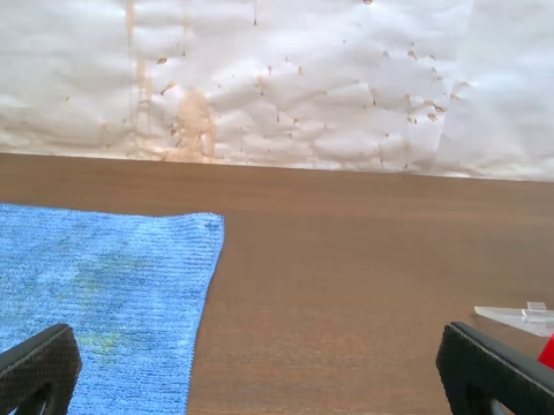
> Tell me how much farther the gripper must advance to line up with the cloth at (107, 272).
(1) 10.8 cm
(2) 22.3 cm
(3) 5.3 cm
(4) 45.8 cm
(2)
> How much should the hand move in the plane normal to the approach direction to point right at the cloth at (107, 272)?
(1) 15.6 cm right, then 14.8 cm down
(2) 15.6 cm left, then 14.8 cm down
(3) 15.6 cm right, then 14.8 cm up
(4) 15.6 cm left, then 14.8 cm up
(2)
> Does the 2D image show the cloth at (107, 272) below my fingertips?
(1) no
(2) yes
(1)
